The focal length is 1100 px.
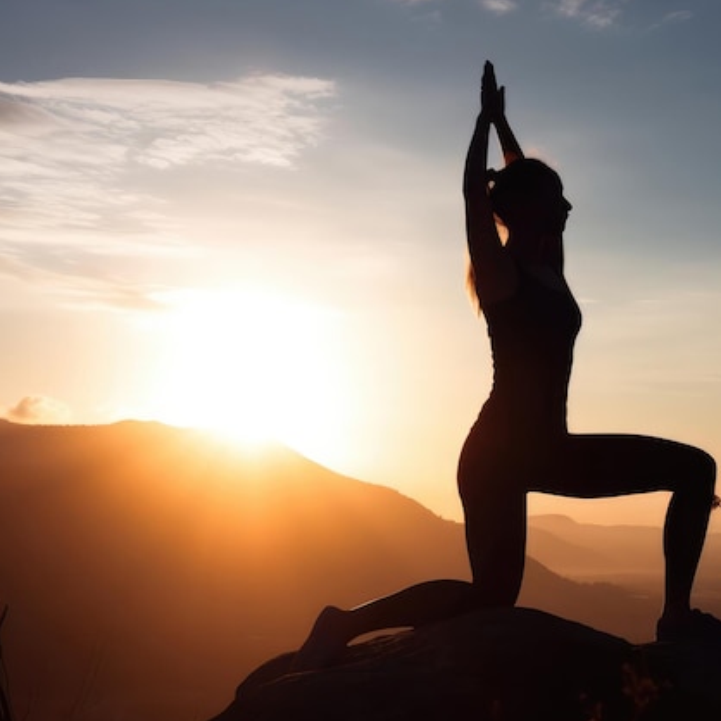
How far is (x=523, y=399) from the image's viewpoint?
526 centimetres

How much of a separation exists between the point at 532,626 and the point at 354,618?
0.99 meters

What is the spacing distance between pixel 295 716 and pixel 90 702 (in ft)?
210

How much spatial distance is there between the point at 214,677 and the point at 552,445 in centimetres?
6864

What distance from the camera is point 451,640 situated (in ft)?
16.6

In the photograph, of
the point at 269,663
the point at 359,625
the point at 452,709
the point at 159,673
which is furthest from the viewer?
the point at 159,673

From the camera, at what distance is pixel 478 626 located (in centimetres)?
514

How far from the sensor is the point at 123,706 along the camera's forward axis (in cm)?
6313

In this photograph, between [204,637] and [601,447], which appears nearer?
[601,447]

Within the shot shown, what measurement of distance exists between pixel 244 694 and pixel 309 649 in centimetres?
199

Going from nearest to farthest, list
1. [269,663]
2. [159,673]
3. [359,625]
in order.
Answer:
[359,625], [269,663], [159,673]

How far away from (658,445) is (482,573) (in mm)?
1090

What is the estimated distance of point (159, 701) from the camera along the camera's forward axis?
211ft

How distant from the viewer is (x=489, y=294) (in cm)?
526

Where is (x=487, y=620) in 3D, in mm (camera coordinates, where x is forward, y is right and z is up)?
(5213, 604, -1236)

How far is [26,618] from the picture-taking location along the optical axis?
7580cm

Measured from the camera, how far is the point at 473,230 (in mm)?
5294

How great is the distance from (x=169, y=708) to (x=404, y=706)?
62005 millimetres

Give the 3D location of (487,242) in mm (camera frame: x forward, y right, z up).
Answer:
(5252, 604, 562)

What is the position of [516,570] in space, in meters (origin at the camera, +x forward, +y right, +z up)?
(5.49, 0.78, -1.05)

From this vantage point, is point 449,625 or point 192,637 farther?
point 192,637

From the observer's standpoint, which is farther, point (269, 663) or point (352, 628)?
point (269, 663)

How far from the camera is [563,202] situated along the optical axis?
5.57 metres
